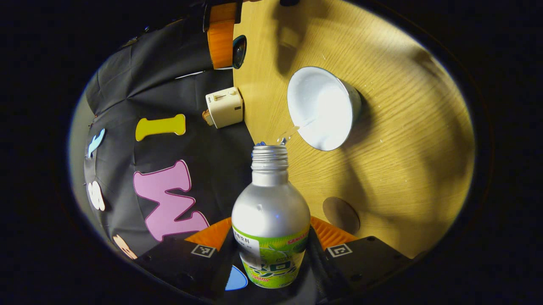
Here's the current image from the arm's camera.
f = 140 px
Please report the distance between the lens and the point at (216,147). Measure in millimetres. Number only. 506
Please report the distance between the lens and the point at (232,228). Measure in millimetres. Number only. 101
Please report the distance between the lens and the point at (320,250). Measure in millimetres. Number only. 66
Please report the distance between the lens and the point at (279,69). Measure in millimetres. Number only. 200
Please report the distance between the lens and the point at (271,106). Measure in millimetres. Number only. 303
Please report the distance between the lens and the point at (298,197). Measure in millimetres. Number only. 95
